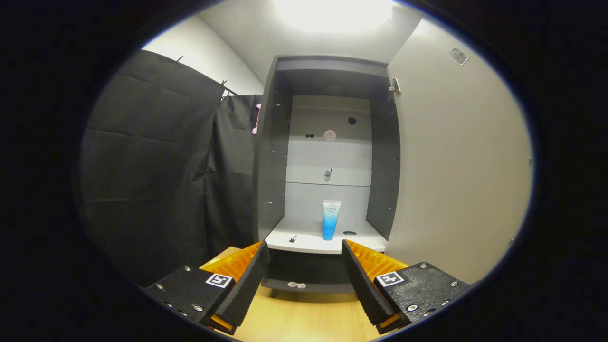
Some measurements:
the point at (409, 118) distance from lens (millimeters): 303
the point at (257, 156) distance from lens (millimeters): 349
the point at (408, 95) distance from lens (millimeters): 278
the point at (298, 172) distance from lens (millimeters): 631
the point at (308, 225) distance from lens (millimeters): 538
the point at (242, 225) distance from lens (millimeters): 813
